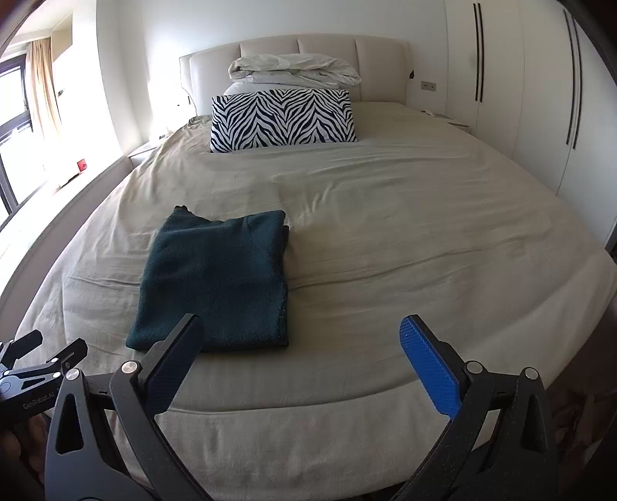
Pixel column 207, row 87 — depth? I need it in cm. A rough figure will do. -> 152 cm
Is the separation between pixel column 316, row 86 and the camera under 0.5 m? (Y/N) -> N
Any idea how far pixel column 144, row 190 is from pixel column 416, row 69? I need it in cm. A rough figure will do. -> 228 cm
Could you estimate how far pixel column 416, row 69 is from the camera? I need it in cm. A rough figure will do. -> 152 cm
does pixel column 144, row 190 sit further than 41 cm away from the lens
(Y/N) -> Y
